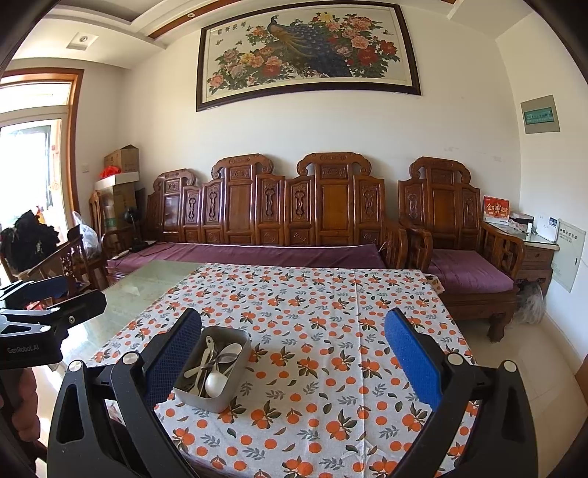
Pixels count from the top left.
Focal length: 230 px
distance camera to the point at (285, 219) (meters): 1.60
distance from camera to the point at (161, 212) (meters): 1.87
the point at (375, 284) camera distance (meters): 0.79
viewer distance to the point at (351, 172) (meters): 1.47
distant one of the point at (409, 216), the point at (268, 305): point at (409, 216)
